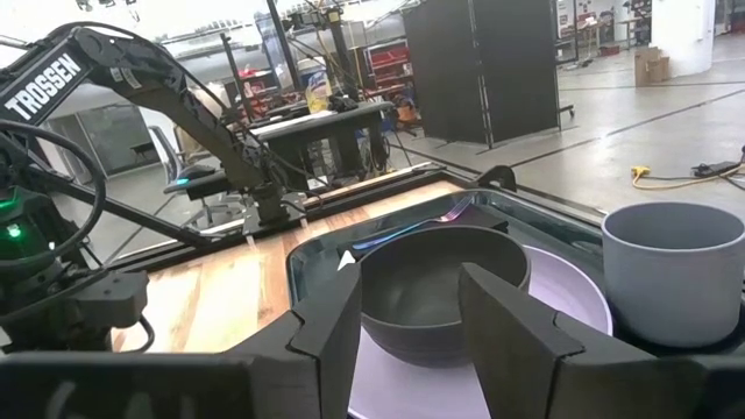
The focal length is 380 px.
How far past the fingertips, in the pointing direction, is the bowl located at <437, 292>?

The bowl located at <437, 292> is 21.7 cm ahead.

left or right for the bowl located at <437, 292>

Hmm, right.

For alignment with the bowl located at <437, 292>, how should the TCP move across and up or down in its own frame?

Move the gripper 5.1 cm to the right and 14.5 cm down.

